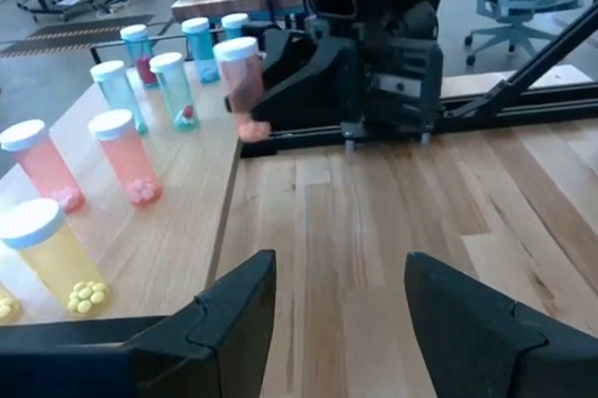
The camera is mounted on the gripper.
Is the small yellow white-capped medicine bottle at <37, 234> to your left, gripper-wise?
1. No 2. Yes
2.
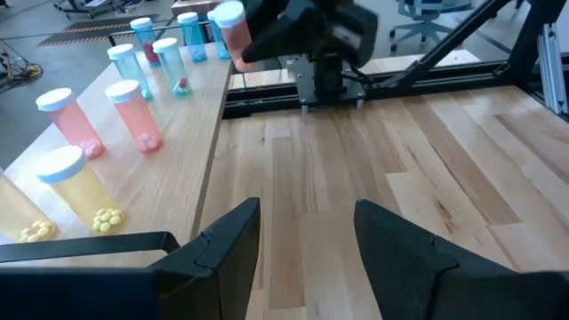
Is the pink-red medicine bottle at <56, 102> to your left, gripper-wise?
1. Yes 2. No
1.
